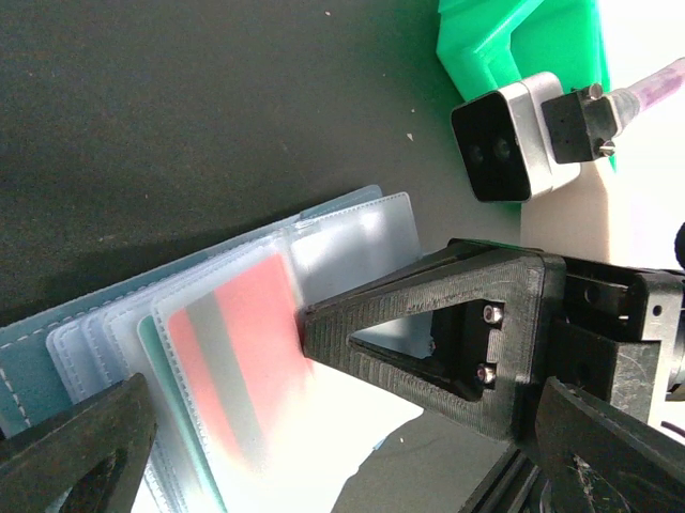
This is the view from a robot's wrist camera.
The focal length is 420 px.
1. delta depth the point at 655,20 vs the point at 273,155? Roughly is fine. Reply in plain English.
Around 18 in, I think.
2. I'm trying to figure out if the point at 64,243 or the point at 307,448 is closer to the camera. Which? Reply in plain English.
Looks like the point at 64,243.
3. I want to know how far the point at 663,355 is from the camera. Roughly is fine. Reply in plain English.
Depth: 5 in.
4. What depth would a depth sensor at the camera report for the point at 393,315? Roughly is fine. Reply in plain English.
The depth is 5 in.
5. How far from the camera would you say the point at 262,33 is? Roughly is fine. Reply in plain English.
Depth: 6 in.
